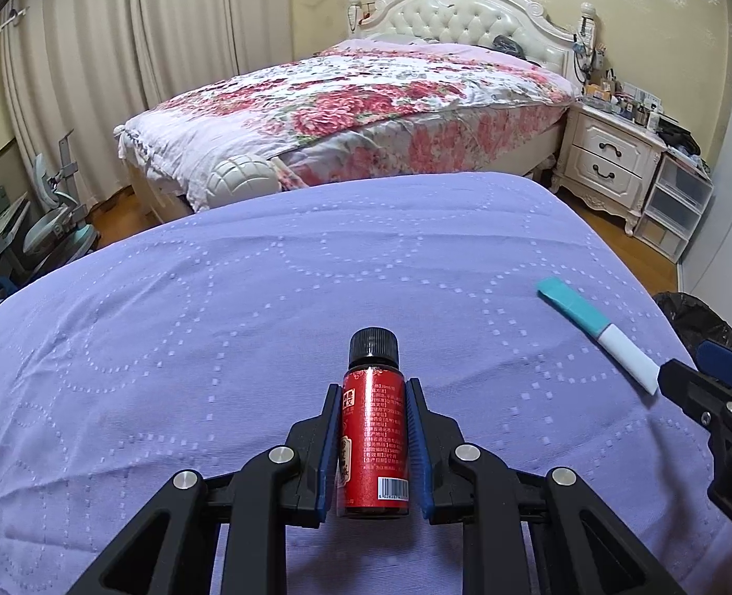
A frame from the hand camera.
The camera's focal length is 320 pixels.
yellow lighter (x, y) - can't see any yellow lighter
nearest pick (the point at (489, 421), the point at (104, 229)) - the point at (489, 421)
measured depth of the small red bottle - 93 mm
